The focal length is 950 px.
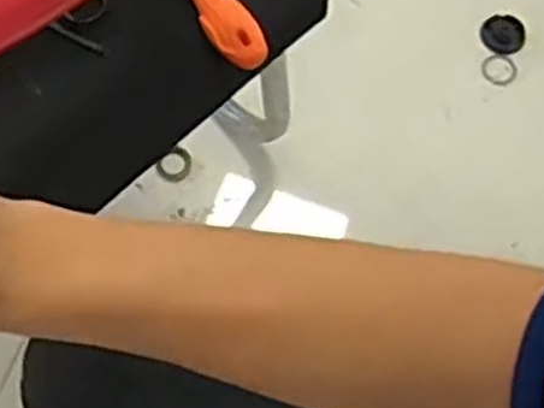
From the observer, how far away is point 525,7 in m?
1.134

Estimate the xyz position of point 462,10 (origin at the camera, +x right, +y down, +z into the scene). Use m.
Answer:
(0.226, -0.231, 1.144)

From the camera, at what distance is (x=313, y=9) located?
716mm

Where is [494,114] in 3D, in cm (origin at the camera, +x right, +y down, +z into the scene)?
(25.5, -10.3, 111.8)

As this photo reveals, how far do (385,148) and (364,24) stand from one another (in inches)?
6.12

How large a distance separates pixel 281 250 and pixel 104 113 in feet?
1.067

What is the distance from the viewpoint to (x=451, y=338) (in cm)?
34.6

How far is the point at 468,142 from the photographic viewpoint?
112.4 centimetres

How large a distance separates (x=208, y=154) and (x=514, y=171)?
1.151 ft

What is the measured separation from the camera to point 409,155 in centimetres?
117.1

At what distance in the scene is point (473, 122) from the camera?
111.8 centimetres

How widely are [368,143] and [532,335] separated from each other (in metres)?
0.862

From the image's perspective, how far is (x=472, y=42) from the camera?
3.725 feet

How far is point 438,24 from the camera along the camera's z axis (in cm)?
113.6

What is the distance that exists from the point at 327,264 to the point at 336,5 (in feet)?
2.818

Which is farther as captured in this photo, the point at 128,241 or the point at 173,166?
the point at 173,166

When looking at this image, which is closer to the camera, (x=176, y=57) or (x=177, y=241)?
(x=177, y=241)

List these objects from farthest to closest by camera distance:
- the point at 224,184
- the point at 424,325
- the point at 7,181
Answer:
the point at 224,184, the point at 7,181, the point at 424,325

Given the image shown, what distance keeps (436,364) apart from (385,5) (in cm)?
84.4

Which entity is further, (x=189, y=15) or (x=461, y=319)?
(x=189, y=15)

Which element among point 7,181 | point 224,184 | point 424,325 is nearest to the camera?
point 424,325

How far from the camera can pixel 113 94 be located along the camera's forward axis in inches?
25.44

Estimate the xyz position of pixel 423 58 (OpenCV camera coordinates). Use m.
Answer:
(0.176, -0.171, 1.125)
